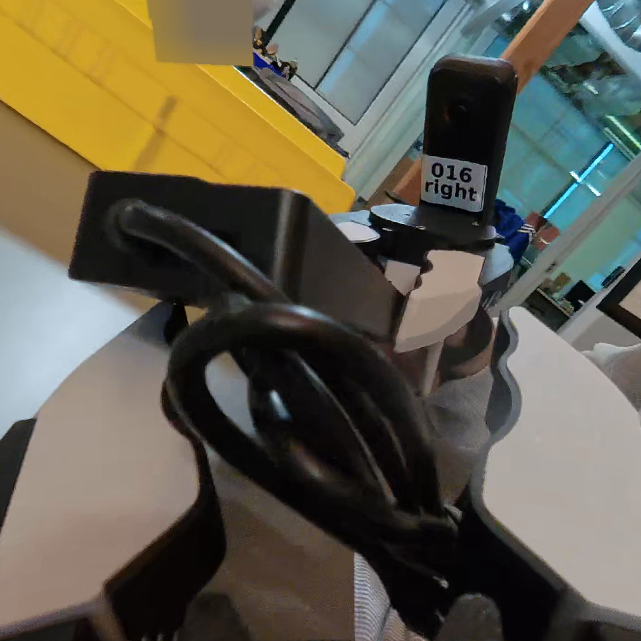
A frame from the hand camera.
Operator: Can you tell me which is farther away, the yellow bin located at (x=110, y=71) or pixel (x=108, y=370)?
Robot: The yellow bin located at (x=110, y=71) lies farther out.
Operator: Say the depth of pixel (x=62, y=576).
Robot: It's about 6.4 cm away.
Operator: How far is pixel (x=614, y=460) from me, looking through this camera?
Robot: I'd say 7.6 cm.
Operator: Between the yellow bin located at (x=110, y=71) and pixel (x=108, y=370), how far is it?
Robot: Estimated: 31.6 cm.
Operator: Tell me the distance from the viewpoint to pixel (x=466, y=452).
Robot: 33.2 cm, roughly.
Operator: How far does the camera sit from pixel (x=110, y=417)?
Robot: About 8.9 cm from the camera.
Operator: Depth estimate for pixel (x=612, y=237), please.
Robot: 428.5 cm from the camera.
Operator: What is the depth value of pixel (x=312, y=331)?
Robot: That's 7.4 cm.
